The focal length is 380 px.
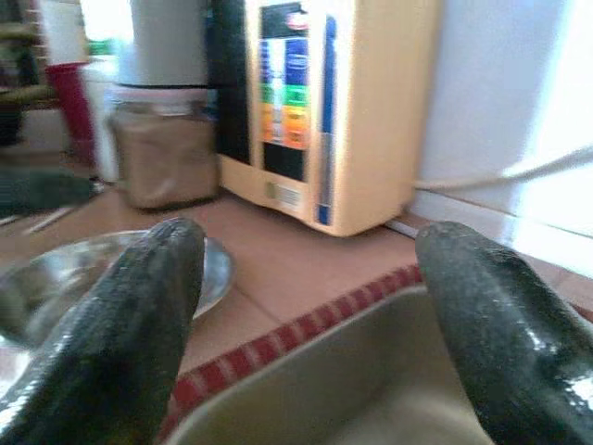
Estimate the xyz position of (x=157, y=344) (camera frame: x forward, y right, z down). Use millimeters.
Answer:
(65, -24, 23)

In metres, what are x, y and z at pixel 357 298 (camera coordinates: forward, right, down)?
(0.315, 0.054, 0.072)

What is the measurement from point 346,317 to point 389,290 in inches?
2.30

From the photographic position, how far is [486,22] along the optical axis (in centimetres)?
37.5

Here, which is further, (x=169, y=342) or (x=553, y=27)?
(x=553, y=27)

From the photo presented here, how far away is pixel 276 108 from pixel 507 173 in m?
0.25

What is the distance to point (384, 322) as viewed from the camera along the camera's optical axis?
1.104ft

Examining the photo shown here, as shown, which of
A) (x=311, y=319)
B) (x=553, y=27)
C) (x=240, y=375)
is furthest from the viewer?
(x=553, y=27)

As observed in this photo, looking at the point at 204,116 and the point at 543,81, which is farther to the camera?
the point at 204,116

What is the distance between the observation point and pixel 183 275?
0.08m

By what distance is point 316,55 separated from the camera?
0.33m

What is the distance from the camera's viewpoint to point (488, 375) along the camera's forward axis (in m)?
0.07

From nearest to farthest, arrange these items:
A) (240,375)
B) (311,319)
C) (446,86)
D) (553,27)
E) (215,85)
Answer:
1. (240,375)
2. (311,319)
3. (553,27)
4. (446,86)
5. (215,85)

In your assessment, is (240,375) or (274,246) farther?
(274,246)

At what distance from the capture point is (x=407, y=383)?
1.223 ft

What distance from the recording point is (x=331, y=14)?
0.31 m

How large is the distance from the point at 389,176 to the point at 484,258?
326mm

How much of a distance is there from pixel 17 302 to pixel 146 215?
0.713 feet

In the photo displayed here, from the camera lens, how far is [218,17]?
0.43 m

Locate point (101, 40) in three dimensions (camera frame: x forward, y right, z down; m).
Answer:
(0.518, -0.272, -0.247)

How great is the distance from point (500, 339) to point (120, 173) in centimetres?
50.0

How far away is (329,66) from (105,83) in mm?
355

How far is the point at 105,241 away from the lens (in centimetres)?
31.9
